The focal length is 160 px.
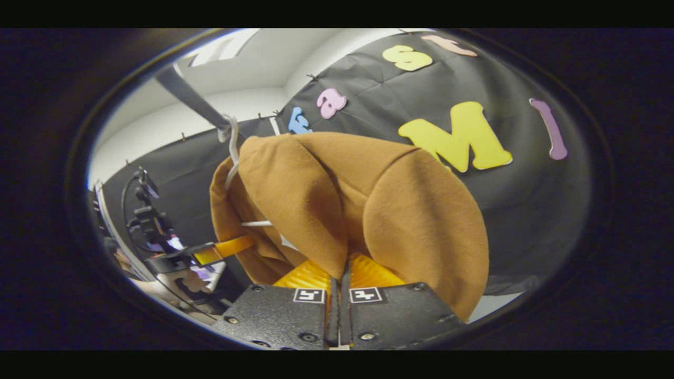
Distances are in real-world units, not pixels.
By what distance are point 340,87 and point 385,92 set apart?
9.17 inches

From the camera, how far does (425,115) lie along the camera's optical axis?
0.404 meters

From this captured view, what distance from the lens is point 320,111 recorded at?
677 millimetres

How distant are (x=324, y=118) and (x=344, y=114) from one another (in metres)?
0.116

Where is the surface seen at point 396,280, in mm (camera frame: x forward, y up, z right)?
(84, -56, 38)

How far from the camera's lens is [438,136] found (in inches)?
16.47

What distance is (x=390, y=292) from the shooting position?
66mm

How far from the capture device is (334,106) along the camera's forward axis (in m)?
0.618

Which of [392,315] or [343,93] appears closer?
[392,315]

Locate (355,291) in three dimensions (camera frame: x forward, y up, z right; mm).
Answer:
(71, -53, 9)

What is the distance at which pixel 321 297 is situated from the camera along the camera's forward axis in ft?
0.216

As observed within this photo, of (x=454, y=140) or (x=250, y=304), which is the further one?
(x=454, y=140)

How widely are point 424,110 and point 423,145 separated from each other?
160 mm

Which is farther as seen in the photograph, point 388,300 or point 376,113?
point 376,113

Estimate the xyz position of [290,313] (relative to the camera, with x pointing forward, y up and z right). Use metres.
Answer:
(0.051, -0.057, -0.021)

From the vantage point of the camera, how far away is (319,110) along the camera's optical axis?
680mm

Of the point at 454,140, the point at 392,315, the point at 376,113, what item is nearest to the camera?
the point at 392,315

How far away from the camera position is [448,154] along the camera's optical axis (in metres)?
0.424

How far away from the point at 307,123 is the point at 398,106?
505 mm

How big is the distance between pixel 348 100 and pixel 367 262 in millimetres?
736

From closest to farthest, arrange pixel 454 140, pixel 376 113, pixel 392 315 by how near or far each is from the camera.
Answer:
pixel 392 315 < pixel 454 140 < pixel 376 113

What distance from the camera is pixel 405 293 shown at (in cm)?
6.3
